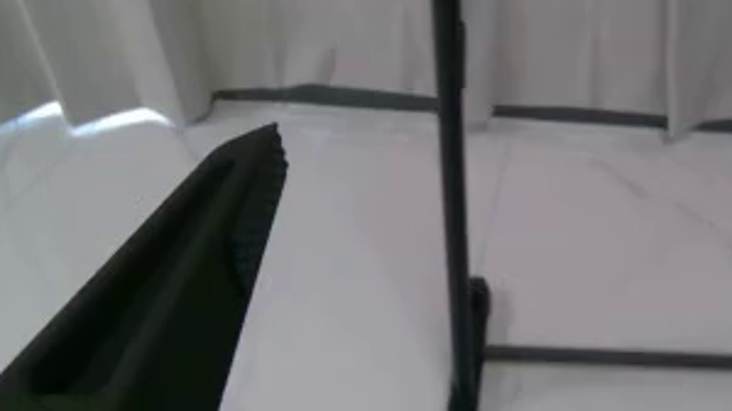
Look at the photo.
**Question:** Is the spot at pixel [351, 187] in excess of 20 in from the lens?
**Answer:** Yes.

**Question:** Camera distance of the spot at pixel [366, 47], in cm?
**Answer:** ~151.0 cm.

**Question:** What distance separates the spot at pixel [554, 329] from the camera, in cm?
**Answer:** ~106.7 cm.

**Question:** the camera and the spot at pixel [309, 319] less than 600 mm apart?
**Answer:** No.

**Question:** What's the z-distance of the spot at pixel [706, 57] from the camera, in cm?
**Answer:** ~131.6 cm.

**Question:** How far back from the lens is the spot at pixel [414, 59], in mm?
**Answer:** ~1464 mm.

